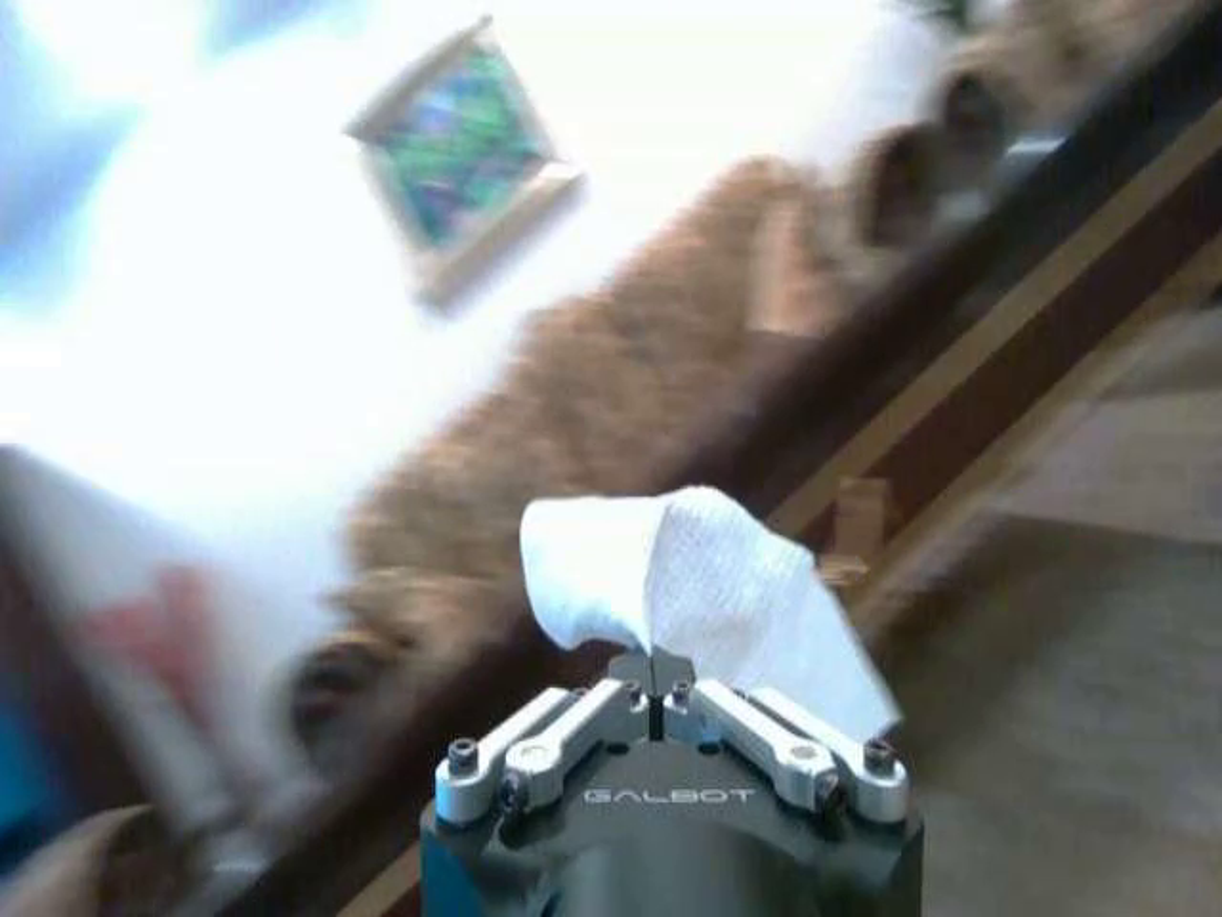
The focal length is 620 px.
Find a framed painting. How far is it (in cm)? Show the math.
Pixel: (464, 163)
Edge pixels: (387, 203), (537, 115)
Apparent size = sqrt((537 - 387)^2 + (203 - 115)^2) = 174 px
Physical size: about 70.0 cm
Depth = focal length * physical size / apparent size = 620 * 70.0 / 174 = 249.4 cm
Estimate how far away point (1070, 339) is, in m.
0.65
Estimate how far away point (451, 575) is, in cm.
228.2
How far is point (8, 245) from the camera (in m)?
2.56
